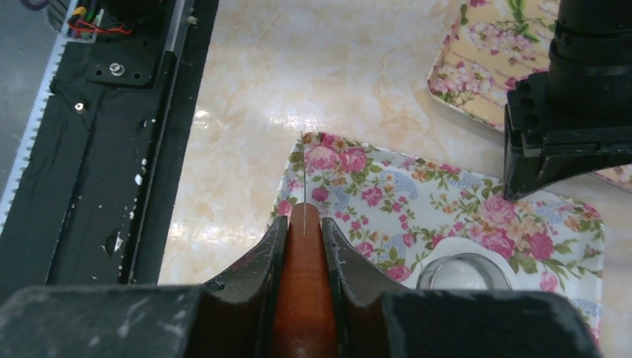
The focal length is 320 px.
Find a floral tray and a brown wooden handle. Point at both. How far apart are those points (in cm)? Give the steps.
Floral tray: pixel (402, 201), depth ≈ 30.9 cm
Brown wooden handle: pixel (303, 331), depth ≈ 7.4 cm
Difference across the image ≈ 8.7 cm
Depth difference = 30.9 − 7.4 = 23.5 cm
Total distance = √(difference across the image² + depth difference²) = √(8.7² + 23.5²) = 25.1 cm
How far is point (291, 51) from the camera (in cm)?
35.2
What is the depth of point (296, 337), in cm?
7.3
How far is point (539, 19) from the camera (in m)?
0.36
